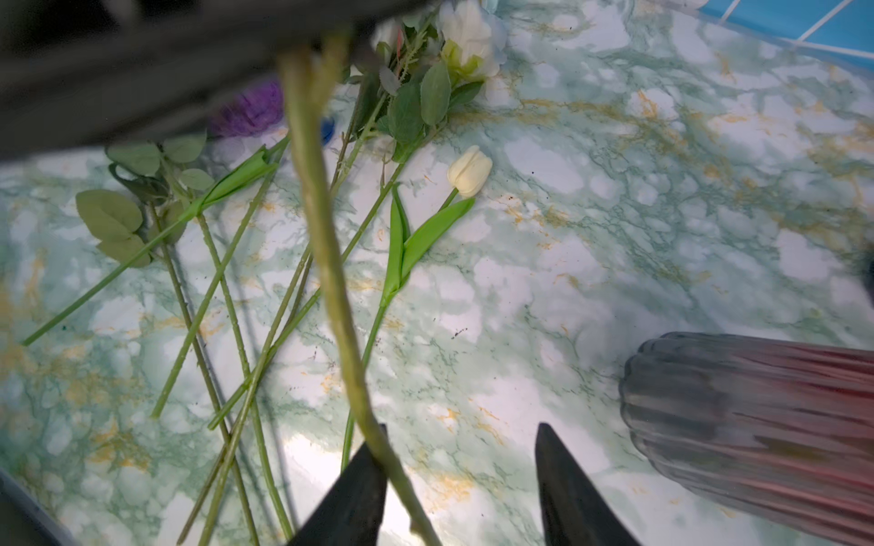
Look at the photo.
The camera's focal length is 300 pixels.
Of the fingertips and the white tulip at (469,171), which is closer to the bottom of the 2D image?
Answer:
The fingertips are closer to the bottom edge than the white tulip at (469,171).
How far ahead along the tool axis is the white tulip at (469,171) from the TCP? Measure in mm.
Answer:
That'd be 232 millimetres.
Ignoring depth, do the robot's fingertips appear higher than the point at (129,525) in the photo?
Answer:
Yes.
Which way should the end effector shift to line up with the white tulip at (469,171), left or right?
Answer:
Right, I think.
